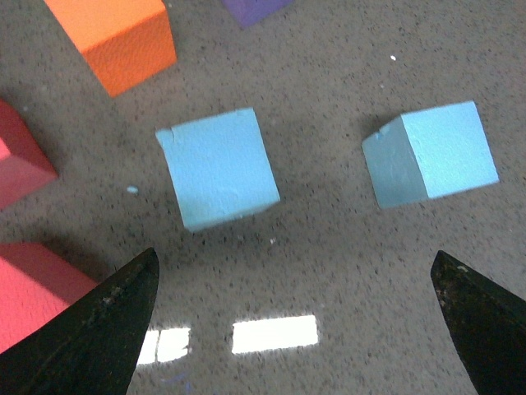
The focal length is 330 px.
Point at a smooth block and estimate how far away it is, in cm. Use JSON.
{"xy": [219, 169], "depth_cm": 18.7}
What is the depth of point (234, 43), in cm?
26.9
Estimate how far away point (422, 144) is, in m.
0.212
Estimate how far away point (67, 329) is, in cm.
6.6
